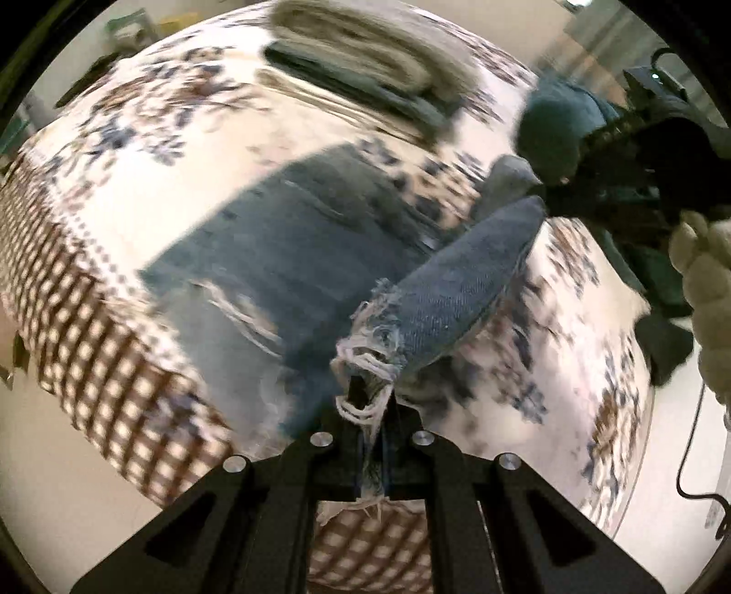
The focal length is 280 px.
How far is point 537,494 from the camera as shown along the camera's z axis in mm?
51

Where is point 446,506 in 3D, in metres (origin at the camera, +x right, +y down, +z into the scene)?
(0.018, 0.042, 0.049)

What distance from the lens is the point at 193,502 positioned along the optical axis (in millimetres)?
49

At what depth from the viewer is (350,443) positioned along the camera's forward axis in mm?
80

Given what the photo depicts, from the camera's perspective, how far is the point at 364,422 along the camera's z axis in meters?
0.089

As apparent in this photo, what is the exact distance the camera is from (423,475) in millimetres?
65

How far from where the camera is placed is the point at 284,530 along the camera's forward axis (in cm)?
4.3

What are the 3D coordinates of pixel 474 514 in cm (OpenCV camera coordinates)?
(2.4, 4.3, 4.5)

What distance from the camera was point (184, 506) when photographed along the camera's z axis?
4.6 cm

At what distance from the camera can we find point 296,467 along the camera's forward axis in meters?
0.065

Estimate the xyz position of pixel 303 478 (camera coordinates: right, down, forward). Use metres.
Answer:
(-0.015, 0.041, 0.060)

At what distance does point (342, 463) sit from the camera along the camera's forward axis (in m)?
0.072
